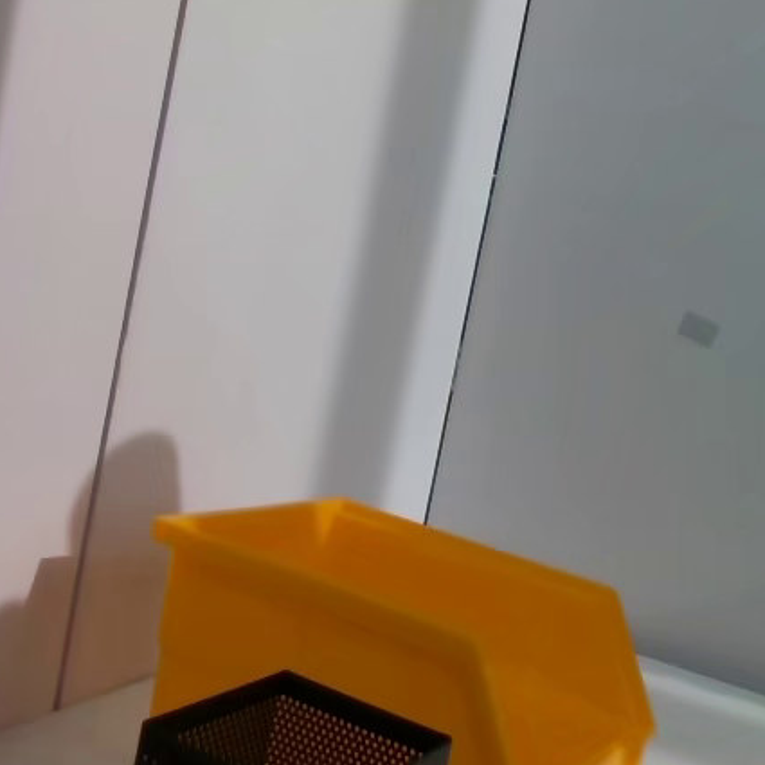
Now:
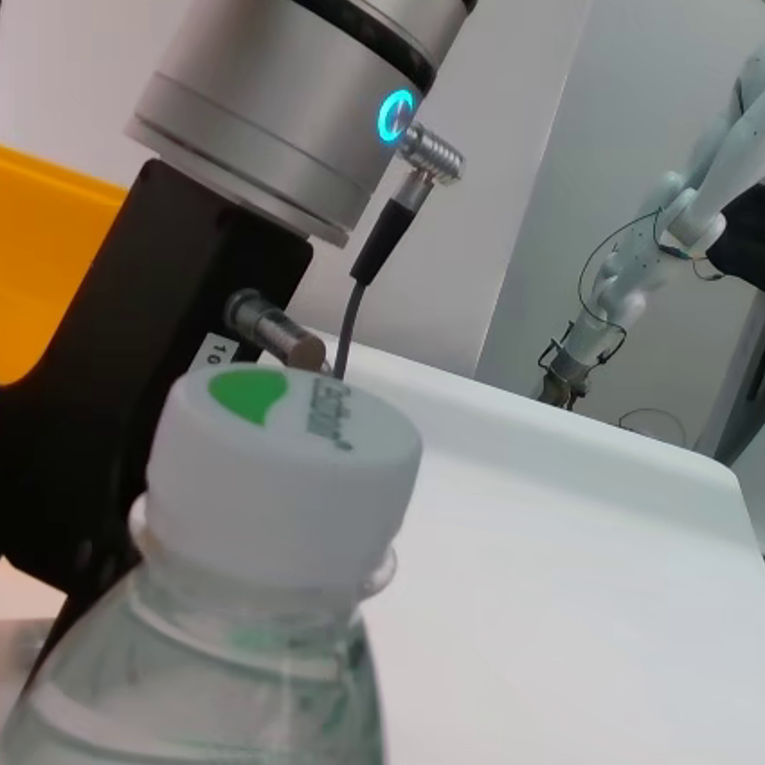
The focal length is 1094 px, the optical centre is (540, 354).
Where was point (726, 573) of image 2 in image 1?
out of view
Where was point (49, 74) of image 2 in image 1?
[487, 460]
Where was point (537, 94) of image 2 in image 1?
out of view
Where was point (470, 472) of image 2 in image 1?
out of view
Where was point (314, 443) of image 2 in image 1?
out of view
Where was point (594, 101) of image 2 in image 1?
out of view
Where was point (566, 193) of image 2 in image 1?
out of view
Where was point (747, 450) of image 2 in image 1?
out of view
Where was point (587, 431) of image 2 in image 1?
out of view
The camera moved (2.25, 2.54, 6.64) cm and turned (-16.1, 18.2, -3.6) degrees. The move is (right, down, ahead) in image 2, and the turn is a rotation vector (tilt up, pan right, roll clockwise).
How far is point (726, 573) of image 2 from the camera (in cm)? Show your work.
Same point in image 1: out of view, so can't triangulate
Depth ~ 60.2 cm
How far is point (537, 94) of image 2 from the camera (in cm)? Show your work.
Same point in image 1: out of view, so can't triangulate
Depth ~ 80.9 cm
